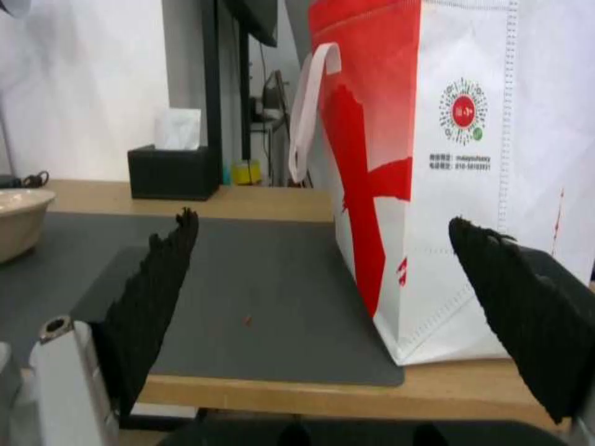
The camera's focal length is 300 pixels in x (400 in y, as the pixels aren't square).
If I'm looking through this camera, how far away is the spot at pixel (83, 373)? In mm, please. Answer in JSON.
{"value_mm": 63}
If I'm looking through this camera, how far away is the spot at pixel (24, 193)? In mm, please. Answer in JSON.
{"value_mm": 552}
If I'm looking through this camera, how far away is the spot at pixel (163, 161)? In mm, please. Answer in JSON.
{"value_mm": 765}
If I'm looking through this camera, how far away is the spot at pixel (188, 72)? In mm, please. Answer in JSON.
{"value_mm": 1009}
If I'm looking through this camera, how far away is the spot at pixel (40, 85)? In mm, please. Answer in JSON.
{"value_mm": 902}
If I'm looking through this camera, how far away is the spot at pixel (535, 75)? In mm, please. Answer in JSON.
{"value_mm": 277}
